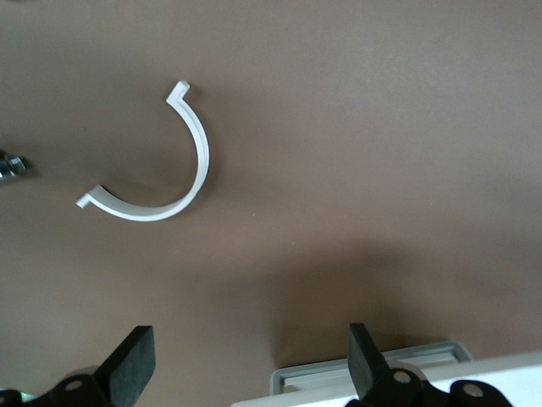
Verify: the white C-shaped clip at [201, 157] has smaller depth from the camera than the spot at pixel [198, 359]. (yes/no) Yes.
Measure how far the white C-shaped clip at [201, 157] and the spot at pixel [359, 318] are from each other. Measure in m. 0.311 metres.
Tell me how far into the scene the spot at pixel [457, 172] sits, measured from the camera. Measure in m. 0.384 metres.
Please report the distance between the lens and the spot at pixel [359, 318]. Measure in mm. 466 millimetres.
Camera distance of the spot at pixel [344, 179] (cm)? 39.0 centimetres.
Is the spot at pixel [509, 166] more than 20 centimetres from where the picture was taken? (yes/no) Yes.
